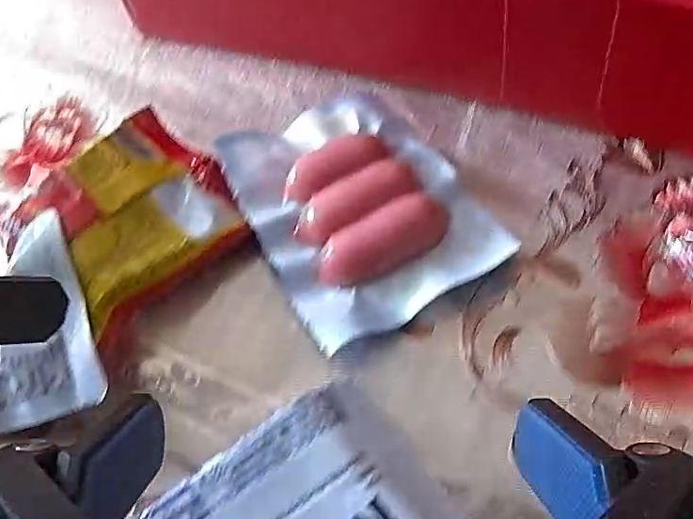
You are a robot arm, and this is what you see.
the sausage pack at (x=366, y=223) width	7 cm
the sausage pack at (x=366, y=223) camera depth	22 cm
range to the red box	21 cm
